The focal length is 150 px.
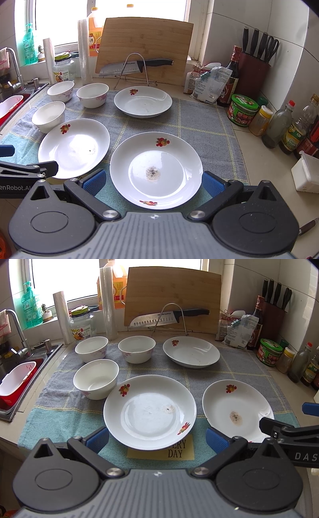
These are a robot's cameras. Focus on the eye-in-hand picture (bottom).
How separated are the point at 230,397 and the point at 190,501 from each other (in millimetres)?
342

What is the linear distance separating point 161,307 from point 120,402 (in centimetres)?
38.0

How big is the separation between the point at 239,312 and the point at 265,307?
12.7 cm

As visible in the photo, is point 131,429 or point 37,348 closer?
point 131,429

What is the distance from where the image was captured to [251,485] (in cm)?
4.3

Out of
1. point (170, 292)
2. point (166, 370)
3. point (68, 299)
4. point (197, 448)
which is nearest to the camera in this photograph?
point (197, 448)

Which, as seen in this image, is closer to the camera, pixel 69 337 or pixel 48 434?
pixel 48 434

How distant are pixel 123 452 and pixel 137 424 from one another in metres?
0.06

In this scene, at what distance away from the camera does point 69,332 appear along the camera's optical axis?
0.53 metres

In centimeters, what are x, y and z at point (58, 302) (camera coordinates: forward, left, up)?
(41.9, 40.4, 36.7)

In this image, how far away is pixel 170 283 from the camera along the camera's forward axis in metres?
0.44

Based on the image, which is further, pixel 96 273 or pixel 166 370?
pixel 96 273

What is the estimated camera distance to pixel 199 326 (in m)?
0.49

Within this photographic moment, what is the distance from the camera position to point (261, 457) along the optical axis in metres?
0.06

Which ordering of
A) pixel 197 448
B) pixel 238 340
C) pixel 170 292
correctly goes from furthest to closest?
pixel 238 340, pixel 170 292, pixel 197 448

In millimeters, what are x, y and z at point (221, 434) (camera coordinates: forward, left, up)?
(113, -53, -35)

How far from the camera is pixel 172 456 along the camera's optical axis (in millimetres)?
248

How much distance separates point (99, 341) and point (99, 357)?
0.08 meters

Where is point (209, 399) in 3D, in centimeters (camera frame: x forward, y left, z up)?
(31.7, -11.4, -1.4)

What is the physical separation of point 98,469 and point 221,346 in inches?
23.26

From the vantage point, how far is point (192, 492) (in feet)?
0.15

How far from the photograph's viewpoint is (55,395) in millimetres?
339

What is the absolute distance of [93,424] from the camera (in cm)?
28.7
